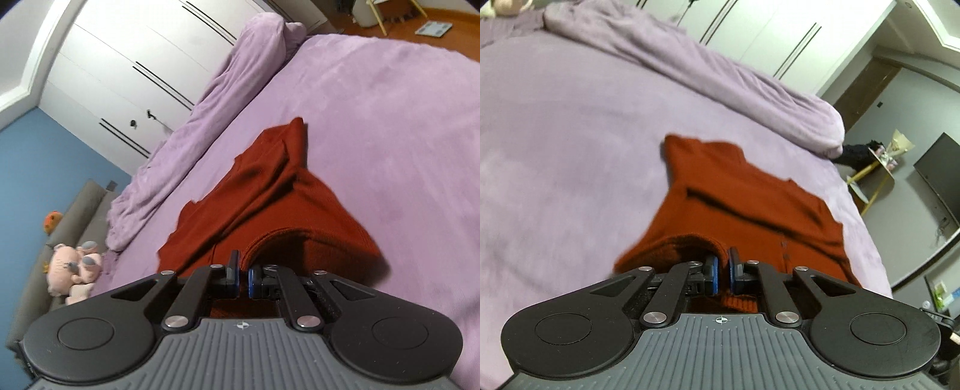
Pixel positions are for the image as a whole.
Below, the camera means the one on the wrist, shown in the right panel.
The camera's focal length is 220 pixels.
farther from camera (point (759, 65) vs point (665, 124)) ... point (759, 65)
the purple bed at (569, 149) depth from viewpoint (meters) ... 0.27
point (886, 313) camera distance (meters) ... 0.05
point (835, 267) vs point (684, 10) closest ... point (835, 267)
point (710, 158) observed depth (meters) ... 0.42
